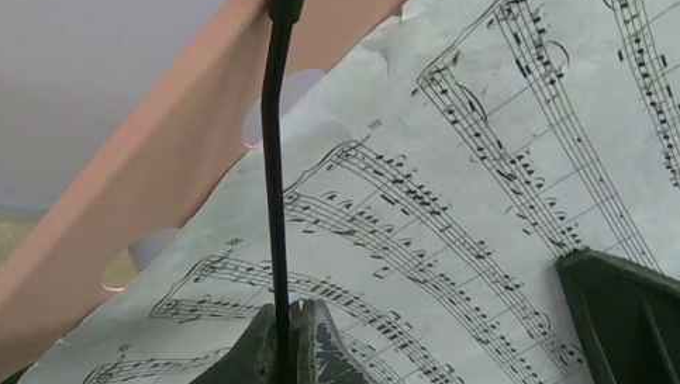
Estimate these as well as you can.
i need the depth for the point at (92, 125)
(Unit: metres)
Roughly 0.772 metres from the viewpoint.

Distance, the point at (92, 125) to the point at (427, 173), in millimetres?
My estimate is 693 millimetres.

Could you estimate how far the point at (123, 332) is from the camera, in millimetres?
The point at (123, 332) sits about 173 millimetres away.

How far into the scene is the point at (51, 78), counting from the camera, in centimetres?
The point at (51, 78) sits about 67.2 centimetres away.

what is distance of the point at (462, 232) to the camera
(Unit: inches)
The point at (462, 232) sits about 7.5 inches away.

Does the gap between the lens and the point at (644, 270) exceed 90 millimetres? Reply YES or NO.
YES

